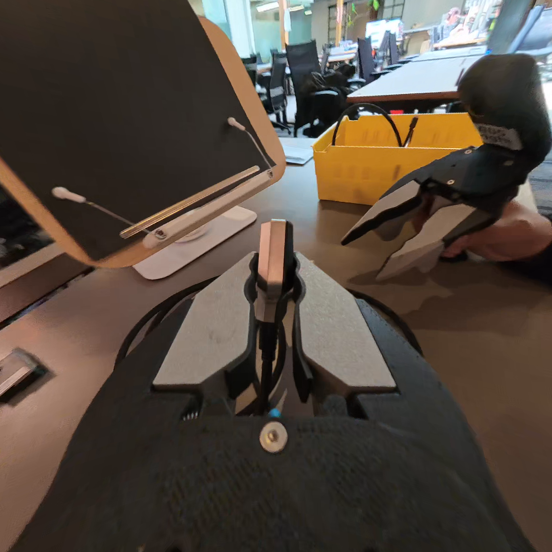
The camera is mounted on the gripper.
Which is nearer to us in this shot, the spot at pixel column 521, row 34 or the black HDMI switch at column 270, row 254? Answer: The black HDMI switch at column 270, row 254 is the nearer one.
Which is farther from the spot the photo was taken from, the tilted dark screen at column 119, row 119 or the yellow bin at column 388, row 167? Answer: The yellow bin, I'd say.
If you measured from the camera, how much farther would the spot at pixel column 455, row 21 be than the spot at pixel column 459, row 355 in centimeters? No need to be exact. Answer: 417cm.
I'd like to know the distance between the tilted dark screen at column 119, row 119 and the spot at pixel column 518, row 177. [centimeters] No need to be exact. Answer: Estimated: 39cm.
